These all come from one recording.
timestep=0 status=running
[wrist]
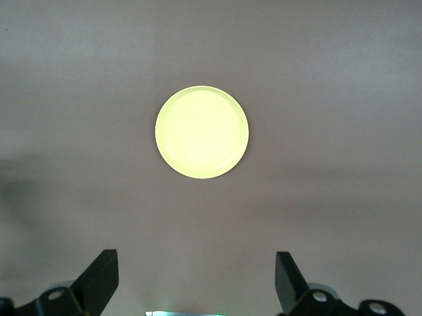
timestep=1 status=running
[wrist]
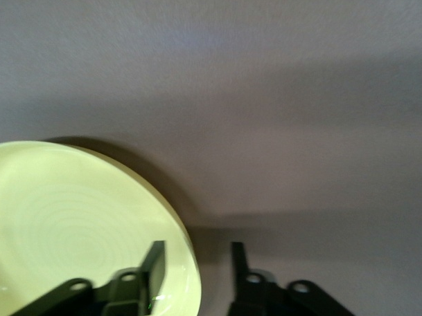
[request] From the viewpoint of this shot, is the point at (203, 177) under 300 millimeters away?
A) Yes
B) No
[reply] A)
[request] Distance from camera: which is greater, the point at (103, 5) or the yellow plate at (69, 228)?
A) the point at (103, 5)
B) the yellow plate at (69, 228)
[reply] B)
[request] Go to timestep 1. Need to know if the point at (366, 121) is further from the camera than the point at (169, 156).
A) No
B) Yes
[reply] A)
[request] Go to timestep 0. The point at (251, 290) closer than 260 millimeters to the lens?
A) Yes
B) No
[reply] B)
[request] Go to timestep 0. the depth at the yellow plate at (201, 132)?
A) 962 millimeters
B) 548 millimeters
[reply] B)
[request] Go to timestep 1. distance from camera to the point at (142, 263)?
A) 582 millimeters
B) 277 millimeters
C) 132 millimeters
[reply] C)
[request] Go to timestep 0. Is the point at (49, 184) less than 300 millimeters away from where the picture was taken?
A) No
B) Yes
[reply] A)
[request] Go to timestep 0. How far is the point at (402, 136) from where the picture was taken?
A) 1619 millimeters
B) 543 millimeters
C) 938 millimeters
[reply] B)
